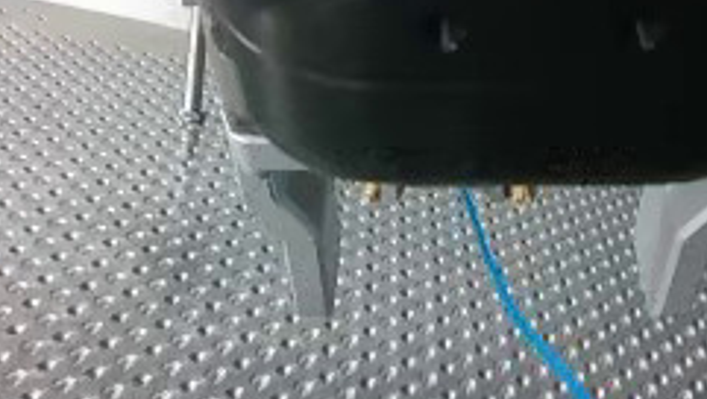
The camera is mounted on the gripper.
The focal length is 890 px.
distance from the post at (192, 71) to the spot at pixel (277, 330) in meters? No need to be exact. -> ~0.24 m
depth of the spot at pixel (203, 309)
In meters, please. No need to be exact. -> About 0.45 m from the camera.
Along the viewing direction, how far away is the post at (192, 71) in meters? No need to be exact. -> 0.61 m or so.
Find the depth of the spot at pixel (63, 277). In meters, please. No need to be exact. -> I'd estimate 0.45 m.
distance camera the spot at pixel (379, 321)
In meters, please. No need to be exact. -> About 0.47 m from the camera.
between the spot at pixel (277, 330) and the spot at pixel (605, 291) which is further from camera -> The spot at pixel (605, 291) sits farther back.
